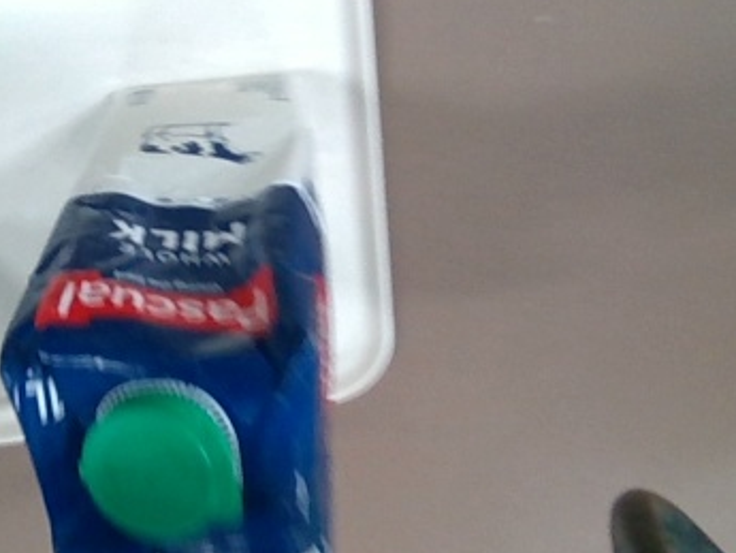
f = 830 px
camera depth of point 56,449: 7.1 in
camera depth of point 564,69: 14.1 in
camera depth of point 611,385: 17.0 in
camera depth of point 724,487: 18.5 in
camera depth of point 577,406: 17.1 in
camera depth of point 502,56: 13.9 in
